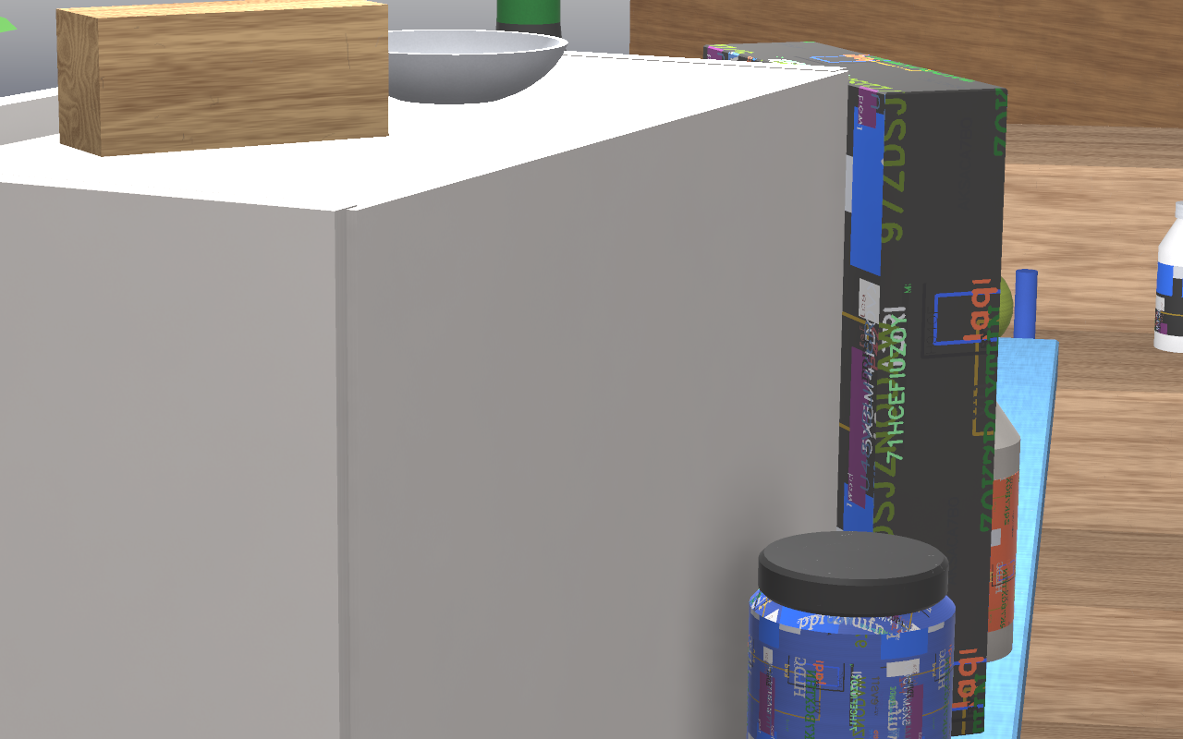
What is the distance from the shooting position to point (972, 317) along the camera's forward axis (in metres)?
1.301

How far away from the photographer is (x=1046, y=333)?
9.382 feet

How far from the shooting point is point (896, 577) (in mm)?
1151

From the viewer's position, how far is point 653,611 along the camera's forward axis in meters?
1.126

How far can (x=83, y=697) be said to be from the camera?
3.160 ft

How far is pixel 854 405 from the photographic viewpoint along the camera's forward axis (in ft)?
4.310

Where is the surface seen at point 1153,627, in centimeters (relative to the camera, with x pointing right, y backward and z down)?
(53.7, -292.4, 24.7)

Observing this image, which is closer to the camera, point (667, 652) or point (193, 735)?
point (193, 735)

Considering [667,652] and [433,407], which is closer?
[433,407]

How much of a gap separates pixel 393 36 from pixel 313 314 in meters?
0.308

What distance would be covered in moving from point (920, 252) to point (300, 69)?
353 mm

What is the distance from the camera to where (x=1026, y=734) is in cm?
292.1

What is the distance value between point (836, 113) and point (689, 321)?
0.160 meters

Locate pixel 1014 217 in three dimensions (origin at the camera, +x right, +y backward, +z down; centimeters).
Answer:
(39.5, -286.2, -14.2)

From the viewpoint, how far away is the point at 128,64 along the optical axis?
99.6cm

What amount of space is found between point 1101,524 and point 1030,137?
1.305 ft
